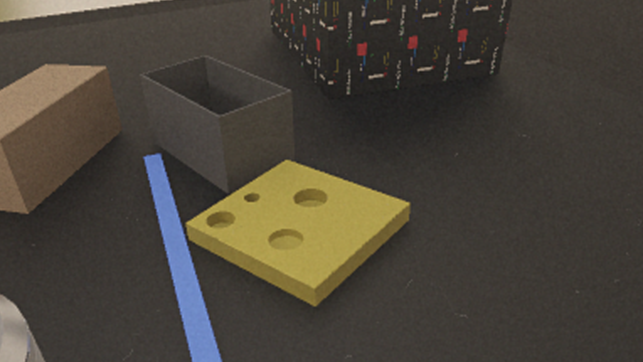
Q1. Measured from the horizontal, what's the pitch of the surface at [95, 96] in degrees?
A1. 90

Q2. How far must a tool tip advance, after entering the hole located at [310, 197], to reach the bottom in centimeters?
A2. 0.9

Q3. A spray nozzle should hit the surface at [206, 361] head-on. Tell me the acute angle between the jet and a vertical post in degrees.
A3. 0

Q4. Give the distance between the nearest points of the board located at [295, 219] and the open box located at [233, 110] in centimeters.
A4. 0.8

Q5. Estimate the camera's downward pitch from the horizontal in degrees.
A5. 31

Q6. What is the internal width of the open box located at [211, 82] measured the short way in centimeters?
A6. 6.0

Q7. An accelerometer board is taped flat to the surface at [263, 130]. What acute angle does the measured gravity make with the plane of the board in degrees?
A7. 0

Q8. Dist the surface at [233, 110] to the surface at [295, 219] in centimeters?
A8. 16.3

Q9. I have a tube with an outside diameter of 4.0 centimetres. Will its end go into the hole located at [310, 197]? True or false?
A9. false

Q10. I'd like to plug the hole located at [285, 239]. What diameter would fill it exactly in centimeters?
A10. 2.1

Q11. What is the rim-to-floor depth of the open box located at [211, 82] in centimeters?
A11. 5.9

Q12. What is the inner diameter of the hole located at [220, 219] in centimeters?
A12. 1.9

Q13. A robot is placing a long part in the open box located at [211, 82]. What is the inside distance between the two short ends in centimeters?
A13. 11.4

